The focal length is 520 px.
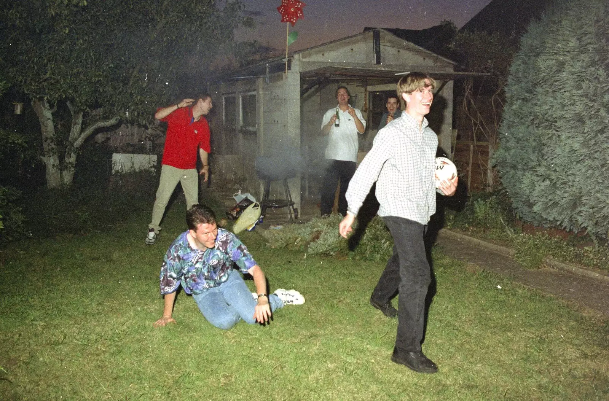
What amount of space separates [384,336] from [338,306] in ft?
2.64

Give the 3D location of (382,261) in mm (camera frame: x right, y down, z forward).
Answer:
(1009, 787, 6781)

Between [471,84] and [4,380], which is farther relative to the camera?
[471,84]

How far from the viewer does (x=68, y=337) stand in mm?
4516

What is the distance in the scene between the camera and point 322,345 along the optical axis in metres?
4.36

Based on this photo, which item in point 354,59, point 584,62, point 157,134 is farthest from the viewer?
point 157,134

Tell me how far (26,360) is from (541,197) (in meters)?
6.76

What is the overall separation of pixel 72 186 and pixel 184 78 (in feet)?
10.5

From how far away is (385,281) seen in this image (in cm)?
475

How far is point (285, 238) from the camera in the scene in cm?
755

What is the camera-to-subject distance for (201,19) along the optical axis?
983 centimetres

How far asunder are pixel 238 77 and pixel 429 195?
27.6 feet

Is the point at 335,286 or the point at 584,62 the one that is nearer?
the point at 335,286

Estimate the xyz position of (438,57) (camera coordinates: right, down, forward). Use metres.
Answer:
(2.70, -2.89, 10.56)

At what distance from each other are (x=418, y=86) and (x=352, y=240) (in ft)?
11.8

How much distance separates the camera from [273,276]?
6191 millimetres

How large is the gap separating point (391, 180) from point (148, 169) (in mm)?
9585

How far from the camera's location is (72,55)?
8.54 meters

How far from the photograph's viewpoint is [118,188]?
11.6m

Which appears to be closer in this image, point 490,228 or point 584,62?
point 584,62

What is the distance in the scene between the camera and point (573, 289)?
19.7 feet

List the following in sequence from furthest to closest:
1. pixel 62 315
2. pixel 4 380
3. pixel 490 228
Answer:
pixel 490 228 → pixel 62 315 → pixel 4 380

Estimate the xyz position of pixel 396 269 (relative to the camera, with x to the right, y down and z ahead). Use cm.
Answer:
(81, 61, 460)
